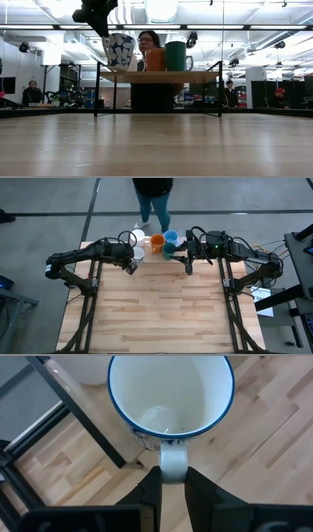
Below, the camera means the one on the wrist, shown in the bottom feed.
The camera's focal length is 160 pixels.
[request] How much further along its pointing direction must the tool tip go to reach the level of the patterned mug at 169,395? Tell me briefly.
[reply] Still 5.9 cm.
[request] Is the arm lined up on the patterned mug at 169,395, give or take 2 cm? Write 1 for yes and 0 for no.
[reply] 0
